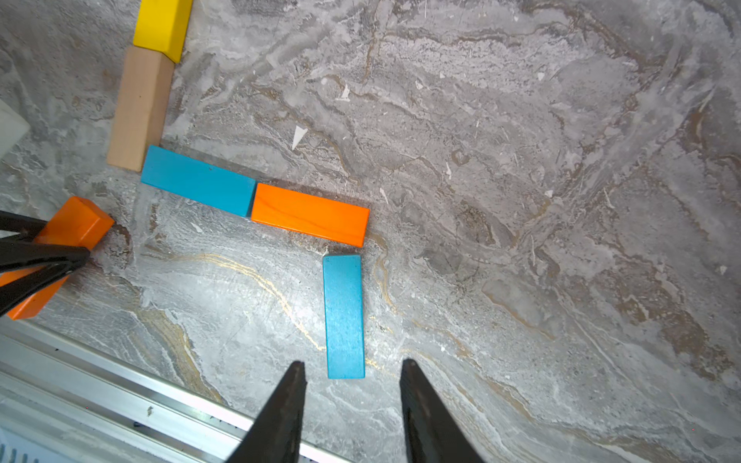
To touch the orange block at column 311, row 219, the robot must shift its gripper 3.5 centimeters to the left, 0.7 centimeters up and 11.4 centimeters forward.
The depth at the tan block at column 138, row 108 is 21.0 centimeters.
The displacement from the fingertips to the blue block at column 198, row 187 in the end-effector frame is 12.5 centimeters to the left, 2.4 centimeters up and 13.2 centimeters forward.
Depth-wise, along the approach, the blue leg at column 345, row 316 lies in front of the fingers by 8.2 centimeters.
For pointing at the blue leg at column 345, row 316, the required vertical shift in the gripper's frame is down.
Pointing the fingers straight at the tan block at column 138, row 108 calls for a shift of 17.8 centimeters to the left and 7.5 centimeters up.
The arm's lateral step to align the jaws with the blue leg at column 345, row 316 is 0.9 centimeters to the left.
